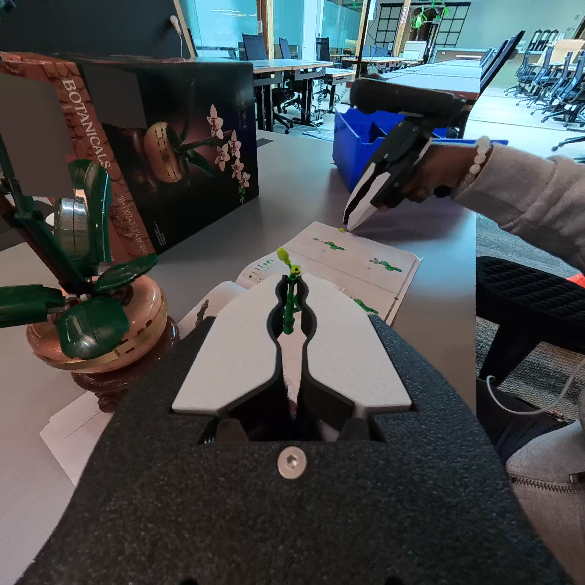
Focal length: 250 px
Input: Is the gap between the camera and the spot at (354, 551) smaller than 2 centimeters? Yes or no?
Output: No
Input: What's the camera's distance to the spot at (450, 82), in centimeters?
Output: 157.3 centimeters
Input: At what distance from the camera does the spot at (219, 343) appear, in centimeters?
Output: 8.3 centimeters
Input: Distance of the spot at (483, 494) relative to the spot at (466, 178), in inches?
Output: 14.2 inches
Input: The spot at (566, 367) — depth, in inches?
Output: 40.8 inches
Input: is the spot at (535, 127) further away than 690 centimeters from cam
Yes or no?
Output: No
